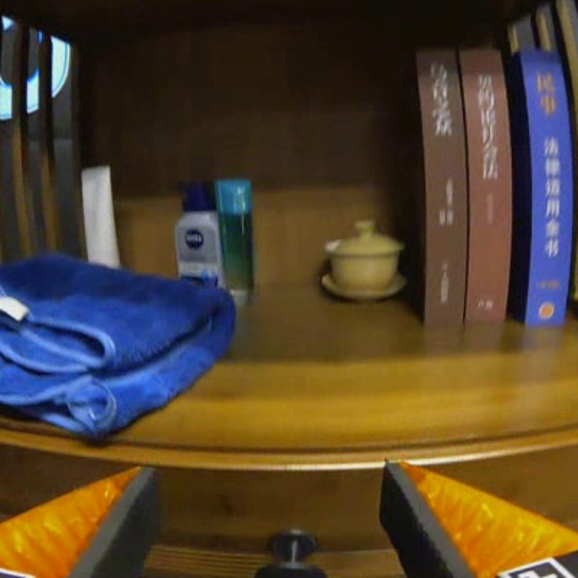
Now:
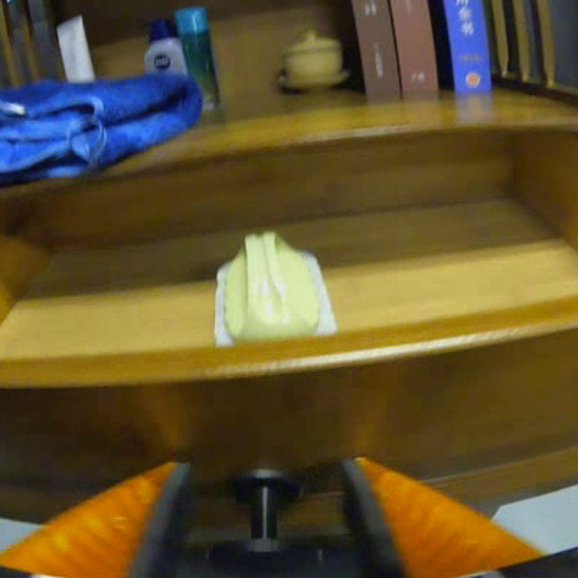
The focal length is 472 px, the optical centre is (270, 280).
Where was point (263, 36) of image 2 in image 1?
[311, 219]
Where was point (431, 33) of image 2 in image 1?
[509, 250]
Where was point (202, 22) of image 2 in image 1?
[245, 199]
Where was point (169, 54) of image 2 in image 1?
[203, 230]
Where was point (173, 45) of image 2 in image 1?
[209, 221]
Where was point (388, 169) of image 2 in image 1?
hidden
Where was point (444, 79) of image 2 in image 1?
[514, 310]
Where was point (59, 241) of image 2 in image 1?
hidden
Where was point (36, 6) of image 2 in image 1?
[63, 139]
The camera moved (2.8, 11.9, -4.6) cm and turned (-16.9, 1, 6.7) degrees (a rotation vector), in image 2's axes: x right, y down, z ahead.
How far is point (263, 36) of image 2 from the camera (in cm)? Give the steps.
Same point in image 1: (311, 219)
Lens distortion: too large to triangulate
Depth ≈ 53.4 cm
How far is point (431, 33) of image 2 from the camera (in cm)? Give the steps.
Same point in image 1: (509, 250)
Lens distortion: too large to triangulate
Depth ≈ 38.6 cm
